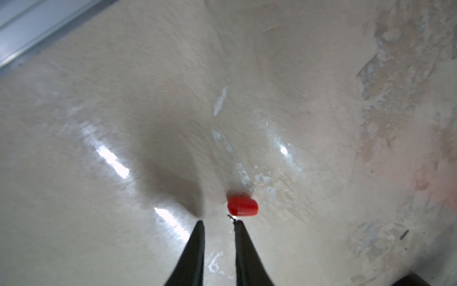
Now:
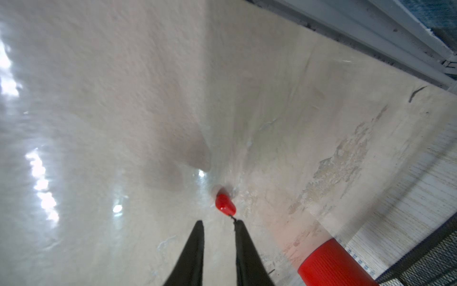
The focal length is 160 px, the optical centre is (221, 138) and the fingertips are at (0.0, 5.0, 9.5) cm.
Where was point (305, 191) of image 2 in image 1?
[366, 123]
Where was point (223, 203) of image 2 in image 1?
[233, 208]
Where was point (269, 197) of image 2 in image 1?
[306, 164]
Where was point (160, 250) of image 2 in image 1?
[215, 271]
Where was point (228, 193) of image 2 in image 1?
[241, 191]
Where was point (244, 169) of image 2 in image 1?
[236, 159]
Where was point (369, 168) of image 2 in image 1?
out of view
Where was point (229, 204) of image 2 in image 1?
[245, 204]
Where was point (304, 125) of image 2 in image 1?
[276, 59]
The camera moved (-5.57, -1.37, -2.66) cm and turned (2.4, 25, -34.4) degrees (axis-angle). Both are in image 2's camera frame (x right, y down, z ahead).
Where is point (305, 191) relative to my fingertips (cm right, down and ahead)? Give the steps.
In image 1: (366, 123)
Lens distortion: small
With the camera's turn undone = (366, 123) rotated by (-2.4, -25, 34.4) degrees = (260, 181)
Parallax in x = 260 − 305 = -45 px
Pixels from centre = 260 − 221 = 39 px
Depth = (focal length × move right − pixels from centre × move ahead) ÷ parallax = (160 × (-5.57) − 39 × (-2.66)) ÷ (-45) = (-891.2 − (-103.74)) ÷ (-45) = -787.46 ÷ (-45) = 17.5 cm
Right of the camera ≈ 9.2 cm
Down from the camera ≈ 5.4 cm
From the fingertips = (right, down, depth) − fingertips = (9.2, 5.4, 17.5) − (0.0, 5.0, 9.5) = (9.2, 0.4, 8.0) cm
If I closed now, would that point be between the fingertips? no
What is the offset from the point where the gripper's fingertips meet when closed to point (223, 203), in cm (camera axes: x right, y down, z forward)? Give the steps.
In image 1: (233, 208)
Lens distortion: small
With the camera's turn undone = (233, 208) rotated by (-2.4, -25, 34.4) degrees = (112, 197)
Parallax in x = 112 − 223 = -111 px
Pixels from centre = 112 − 221 = -109 px
Depth = (focal length × move right − pixels from centre × move ahead) ÷ parallax = (160 × (-5.57) − (-109) × (-2.66)) ÷ (-111) = (-891.2 − 289.94) ÷ (-111) = -1181.14 ÷ (-111) = 10.6 cm
Right of the camera ≈ 0.1 cm
Down from the camera ≈ 4.0 cm
From the fingertips = (right, down, depth) − fingertips = (0.1, 4.0, 10.6) − (0.0, 5.0, 9.5) = (0.1, -1.0, 1.1) cm
If I closed now, would that point be between the fingertips? maybe
